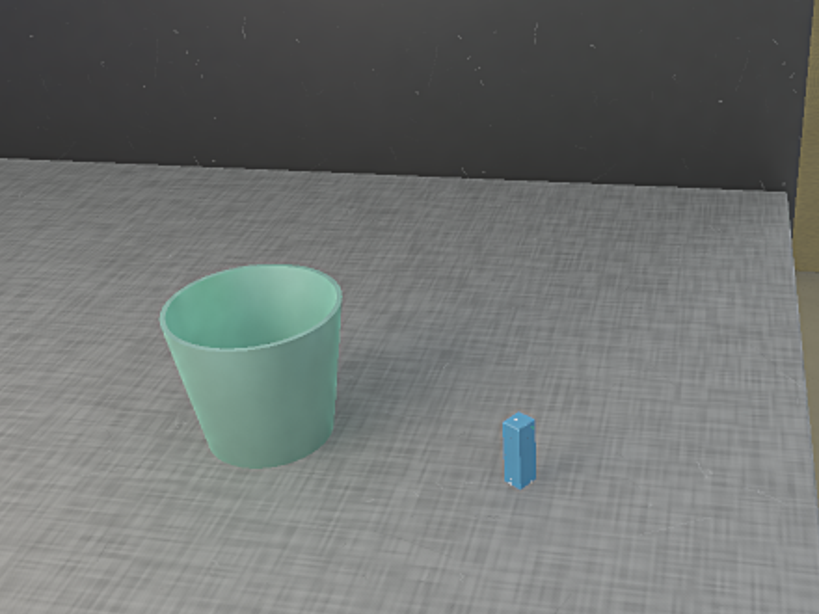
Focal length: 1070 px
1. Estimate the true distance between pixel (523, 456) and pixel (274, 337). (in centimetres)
23.0
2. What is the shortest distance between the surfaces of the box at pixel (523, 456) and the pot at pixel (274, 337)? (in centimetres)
13.2
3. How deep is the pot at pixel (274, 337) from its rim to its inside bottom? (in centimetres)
10.6
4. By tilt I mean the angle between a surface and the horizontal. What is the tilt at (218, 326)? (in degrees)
81
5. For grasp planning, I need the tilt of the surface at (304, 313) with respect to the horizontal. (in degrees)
81
